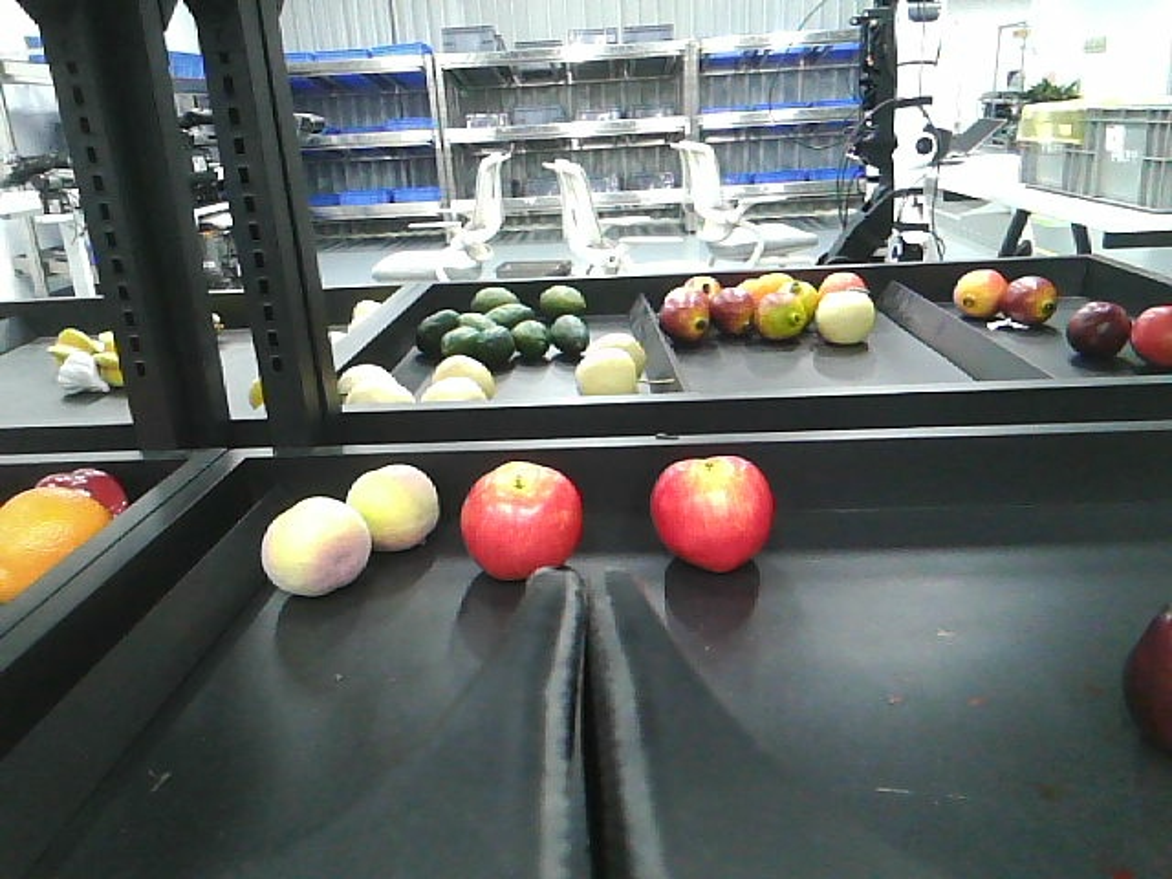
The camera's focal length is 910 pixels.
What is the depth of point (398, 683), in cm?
61.1
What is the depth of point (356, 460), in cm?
83.8
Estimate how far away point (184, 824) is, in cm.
50.0
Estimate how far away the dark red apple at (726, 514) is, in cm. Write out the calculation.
Actual span ≈ 9.5 cm
Opposite edges: (652, 514), (773, 514)
Span in pixels = 773 − 652 = 121 px
Depth = focal length × actual span ÷ span in pixels = 910 × 9.5 ÷ 121 = 71.4 cm
